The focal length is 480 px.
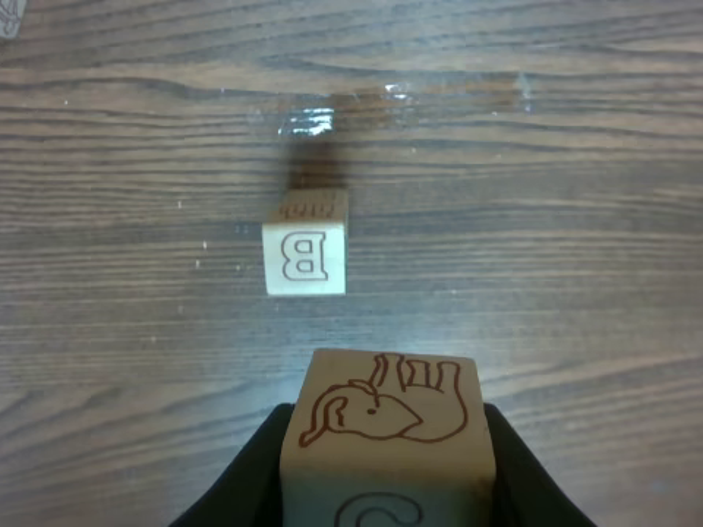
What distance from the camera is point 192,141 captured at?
22.5cm

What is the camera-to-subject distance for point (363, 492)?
0.225 ft

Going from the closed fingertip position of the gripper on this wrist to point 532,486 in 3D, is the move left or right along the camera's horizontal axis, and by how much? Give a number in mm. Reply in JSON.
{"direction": "right", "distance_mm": 21}

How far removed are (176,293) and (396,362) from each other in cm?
18.9

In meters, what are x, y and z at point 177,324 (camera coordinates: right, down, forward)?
(-0.092, 0.032, 0.256)

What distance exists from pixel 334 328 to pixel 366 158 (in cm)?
9.1

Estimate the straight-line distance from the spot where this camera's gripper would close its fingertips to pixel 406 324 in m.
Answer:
0.16

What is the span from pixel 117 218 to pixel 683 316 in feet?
0.99

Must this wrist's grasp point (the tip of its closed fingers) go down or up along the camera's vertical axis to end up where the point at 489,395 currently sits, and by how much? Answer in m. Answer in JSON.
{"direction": "down", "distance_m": 0.042}

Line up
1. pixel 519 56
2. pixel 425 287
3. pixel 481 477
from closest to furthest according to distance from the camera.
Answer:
pixel 481 477, pixel 519 56, pixel 425 287

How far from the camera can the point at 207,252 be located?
9.55 inches

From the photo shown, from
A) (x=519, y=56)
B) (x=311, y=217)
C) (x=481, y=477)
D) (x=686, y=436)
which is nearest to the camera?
(x=481, y=477)

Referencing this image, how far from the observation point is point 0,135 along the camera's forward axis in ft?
0.74

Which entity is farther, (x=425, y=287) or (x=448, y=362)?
(x=425, y=287)

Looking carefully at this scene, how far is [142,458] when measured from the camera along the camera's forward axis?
0.938ft

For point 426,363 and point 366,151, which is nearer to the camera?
point 426,363

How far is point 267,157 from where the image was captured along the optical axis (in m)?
0.23

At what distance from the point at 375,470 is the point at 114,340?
0.23m

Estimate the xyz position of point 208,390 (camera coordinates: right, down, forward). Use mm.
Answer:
(-80, 71, 270)

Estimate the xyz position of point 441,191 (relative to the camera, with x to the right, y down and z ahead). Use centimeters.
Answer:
(4.4, -3.5, 23.1)

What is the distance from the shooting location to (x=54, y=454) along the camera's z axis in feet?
0.94

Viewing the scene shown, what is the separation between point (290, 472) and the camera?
0.231 ft

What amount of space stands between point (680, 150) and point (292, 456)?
0.24 metres

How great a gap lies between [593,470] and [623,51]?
24.1 cm

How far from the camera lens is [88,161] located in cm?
22.8

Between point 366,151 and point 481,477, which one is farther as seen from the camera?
point 366,151

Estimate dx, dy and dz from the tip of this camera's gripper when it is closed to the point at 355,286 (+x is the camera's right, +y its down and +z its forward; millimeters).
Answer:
(-1, -22, 153)
